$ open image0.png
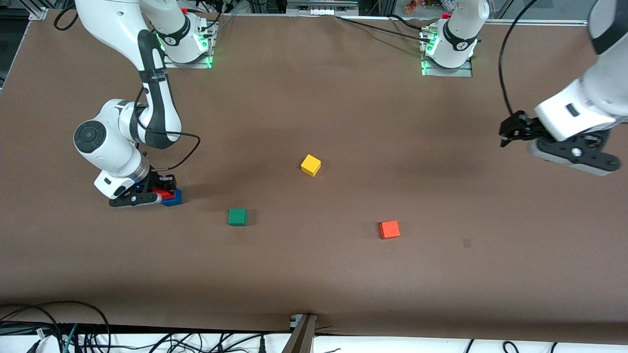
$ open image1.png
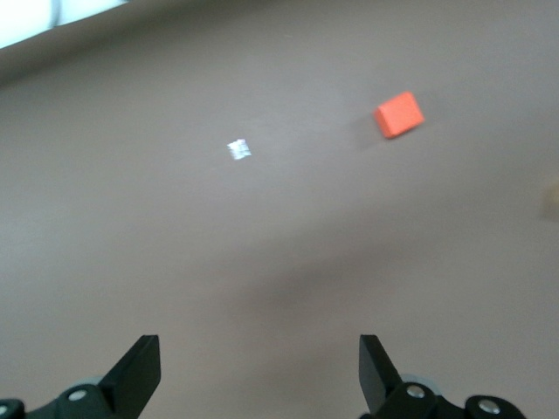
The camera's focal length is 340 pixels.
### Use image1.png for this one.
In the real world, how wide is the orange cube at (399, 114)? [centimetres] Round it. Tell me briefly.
The orange cube at (399, 114) is roughly 6 cm across.

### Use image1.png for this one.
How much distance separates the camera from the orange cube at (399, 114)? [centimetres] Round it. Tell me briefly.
In camera coordinates, the orange cube at (399, 114) has a depth of 51 cm.

